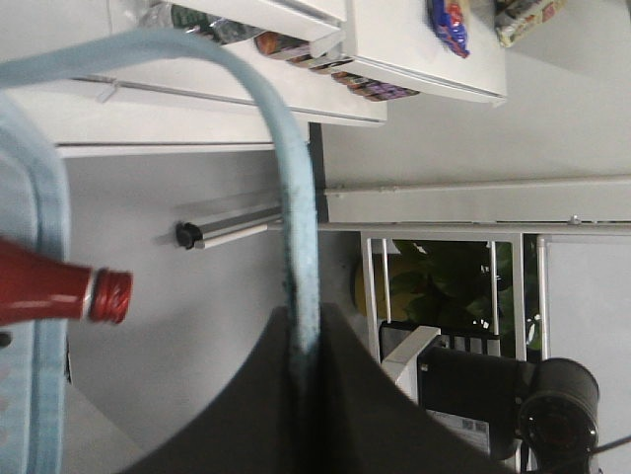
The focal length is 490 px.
Seen from the camera, the coke @ (59, 294) lies at a depth of 246 mm.
The camera sees the surface at (264, 82) at a depth of 108 mm.
Measured from the camera, the surface at (441, 166) is 1508 mm away.
The surface at (251, 92) appears at a camera distance of 107 mm.
The surface at (600, 302) sits 1040 mm from the camera.
The surface at (251, 92) lies at a distance from the coke @ (59, 294) of about 190 mm.
